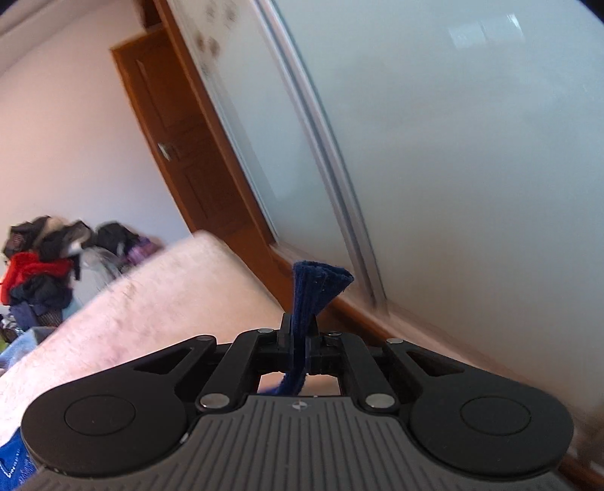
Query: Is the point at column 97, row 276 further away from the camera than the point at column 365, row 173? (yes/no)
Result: yes
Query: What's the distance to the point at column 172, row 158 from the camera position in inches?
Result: 81 inches
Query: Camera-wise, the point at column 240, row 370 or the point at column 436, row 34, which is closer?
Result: the point at column 240, row 370
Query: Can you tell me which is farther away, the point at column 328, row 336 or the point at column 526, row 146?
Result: the point at column 526, row 146
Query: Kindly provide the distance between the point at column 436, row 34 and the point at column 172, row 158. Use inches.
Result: 89 inches
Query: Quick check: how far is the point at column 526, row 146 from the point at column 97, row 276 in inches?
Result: 84 inches
